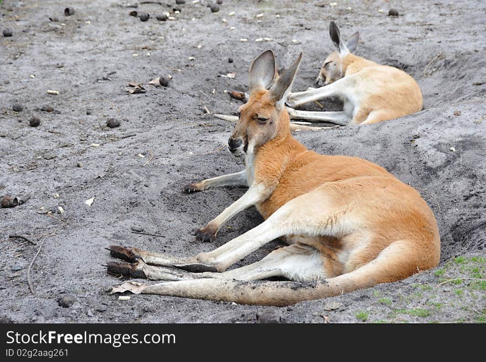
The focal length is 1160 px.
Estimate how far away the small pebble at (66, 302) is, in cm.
641.4
